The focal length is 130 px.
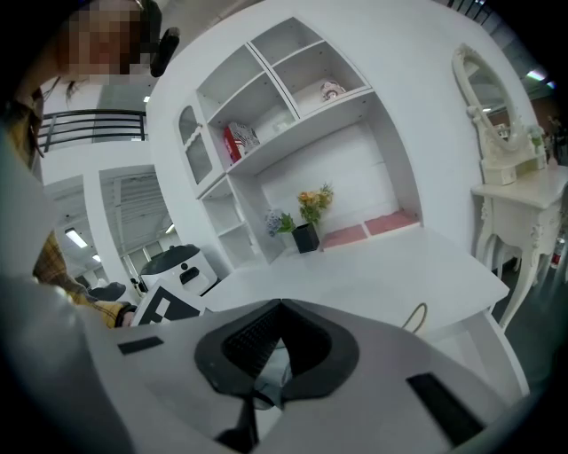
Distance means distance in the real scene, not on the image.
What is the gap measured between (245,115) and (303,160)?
42.2 centimetres

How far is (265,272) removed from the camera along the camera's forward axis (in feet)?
1.911

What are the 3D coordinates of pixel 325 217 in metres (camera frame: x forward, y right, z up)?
(0.710, 0.225, 0.071)

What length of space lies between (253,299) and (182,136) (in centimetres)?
97.9

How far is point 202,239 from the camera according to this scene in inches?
47.06

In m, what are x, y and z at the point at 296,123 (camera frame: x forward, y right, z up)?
(0.401, 0.046, 0.381)

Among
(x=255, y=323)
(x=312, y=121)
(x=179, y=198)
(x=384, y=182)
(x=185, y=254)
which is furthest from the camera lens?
(x=179, y=198)

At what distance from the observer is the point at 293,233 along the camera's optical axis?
2.010 ft

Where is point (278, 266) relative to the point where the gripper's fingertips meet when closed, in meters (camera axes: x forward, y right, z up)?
(0.491, -0.019, -0.110)

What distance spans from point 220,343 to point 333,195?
0.712m

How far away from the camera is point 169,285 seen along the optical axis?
4.14 inches

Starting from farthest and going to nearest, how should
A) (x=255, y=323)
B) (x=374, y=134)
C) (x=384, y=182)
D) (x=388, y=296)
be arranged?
(x=384, y=182)
(x=374, y=134)
(x=388, y=296)
(x=255, y=323)

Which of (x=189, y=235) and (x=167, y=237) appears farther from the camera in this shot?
(x=167, y=237)

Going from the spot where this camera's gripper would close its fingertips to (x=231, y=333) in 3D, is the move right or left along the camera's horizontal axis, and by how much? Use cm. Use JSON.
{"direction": "left", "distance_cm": 2.1}

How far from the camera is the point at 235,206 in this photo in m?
0.914

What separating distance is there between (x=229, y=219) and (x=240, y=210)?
0.292m

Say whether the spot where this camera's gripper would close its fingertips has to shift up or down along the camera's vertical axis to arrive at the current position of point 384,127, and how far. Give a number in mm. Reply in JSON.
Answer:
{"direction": "up", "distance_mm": 435}

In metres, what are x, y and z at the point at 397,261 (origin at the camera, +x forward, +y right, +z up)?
(0.287, 0.298, -0.080)

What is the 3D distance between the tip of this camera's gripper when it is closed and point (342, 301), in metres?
0.234

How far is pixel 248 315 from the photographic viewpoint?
0.269 ft

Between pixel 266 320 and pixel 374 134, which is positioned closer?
pixel 266 320

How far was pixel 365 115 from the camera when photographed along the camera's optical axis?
43.4cm

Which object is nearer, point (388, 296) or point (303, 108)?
point (388, 296)

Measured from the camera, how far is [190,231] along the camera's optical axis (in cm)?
125.4

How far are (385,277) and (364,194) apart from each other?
0.471m

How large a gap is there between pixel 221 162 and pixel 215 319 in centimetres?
67.0

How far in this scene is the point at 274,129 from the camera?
0.480 metres
